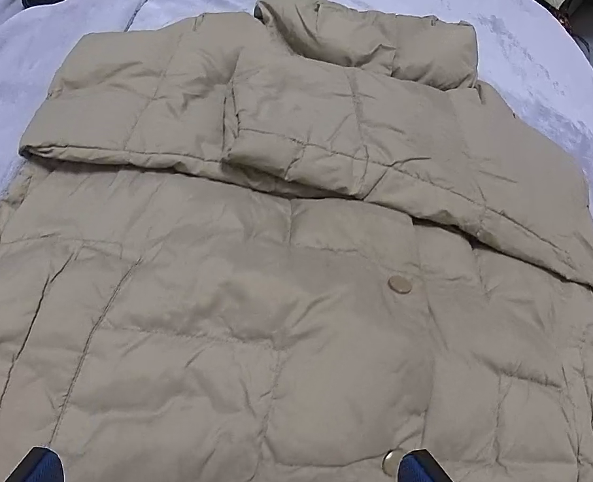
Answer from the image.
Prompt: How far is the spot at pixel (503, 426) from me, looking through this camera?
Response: about 211 millimeters

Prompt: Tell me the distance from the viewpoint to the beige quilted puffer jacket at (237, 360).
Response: about 191 millimeters

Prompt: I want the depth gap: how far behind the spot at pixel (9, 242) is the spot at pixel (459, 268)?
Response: about 61 millimeters

